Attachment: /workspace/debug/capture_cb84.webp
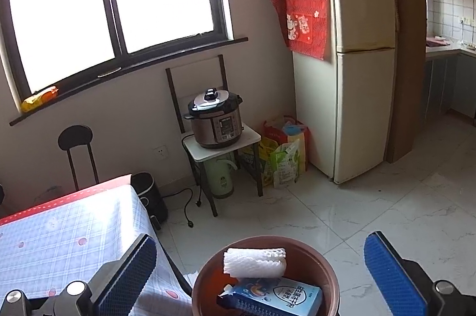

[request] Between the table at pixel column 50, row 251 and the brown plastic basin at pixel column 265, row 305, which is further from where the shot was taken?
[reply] table
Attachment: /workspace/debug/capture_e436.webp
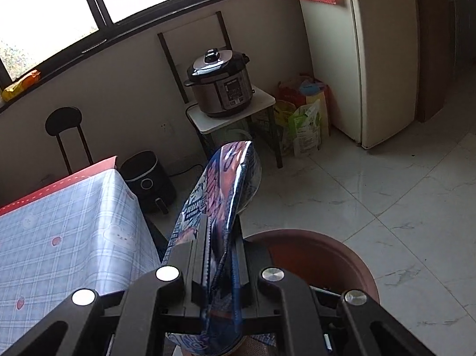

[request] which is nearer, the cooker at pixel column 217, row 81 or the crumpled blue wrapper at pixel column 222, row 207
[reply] crumpled blue wrapper
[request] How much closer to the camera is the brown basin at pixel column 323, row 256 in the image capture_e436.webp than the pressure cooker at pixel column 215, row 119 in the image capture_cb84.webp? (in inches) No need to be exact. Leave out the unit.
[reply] 36
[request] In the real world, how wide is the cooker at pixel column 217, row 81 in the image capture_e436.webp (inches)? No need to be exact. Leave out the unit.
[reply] 11
